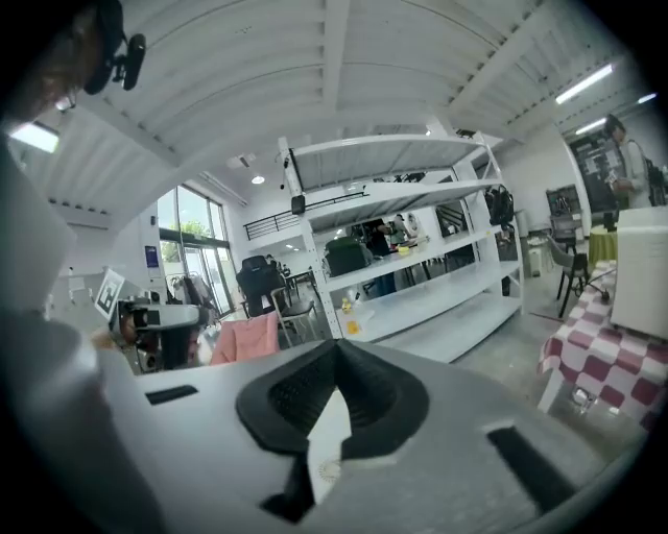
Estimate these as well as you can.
Checking: how far is pixel (475, 329) from my camera right now?
43.5 inches.
Checking: how far is pixel (453, 362) from my camera right now?
41.5 inches.
Checking: how far is pixel (350, 142) from my camera right now?
34.7 inches.
Checking: how far is pixel (258, 277) from my camera right now?
73.5 inches.
Checking: how far is pixel (278, 210) from my camera right now?
263.3 inches.
Checking: how far is pixel (316, 172) from my camera right now?
45.7 inches.
What distance separates pixel (479, 215) from the camera?
58.3 inches.
Taking depth into account, what's the distance between pixel (475, 329) and pixel (278, 210)?
293.0 inches.
